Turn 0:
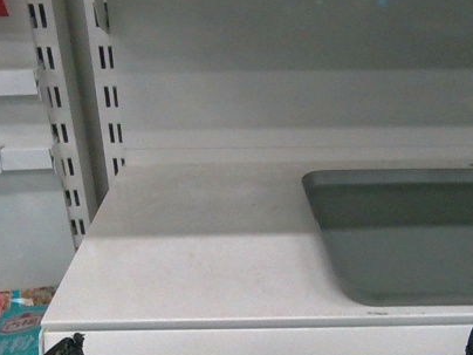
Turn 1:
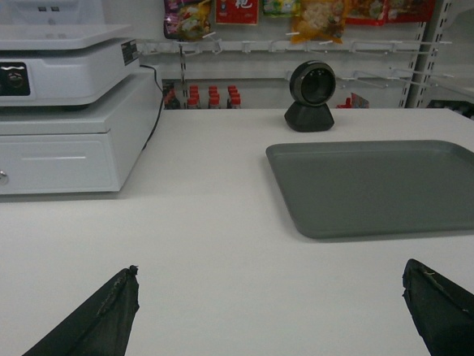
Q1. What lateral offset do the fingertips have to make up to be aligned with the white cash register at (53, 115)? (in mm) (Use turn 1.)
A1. 243 millimeters left.

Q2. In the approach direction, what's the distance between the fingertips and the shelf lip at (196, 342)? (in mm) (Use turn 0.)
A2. 198 millimeters.

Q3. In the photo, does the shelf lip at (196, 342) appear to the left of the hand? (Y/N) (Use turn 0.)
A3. Y.

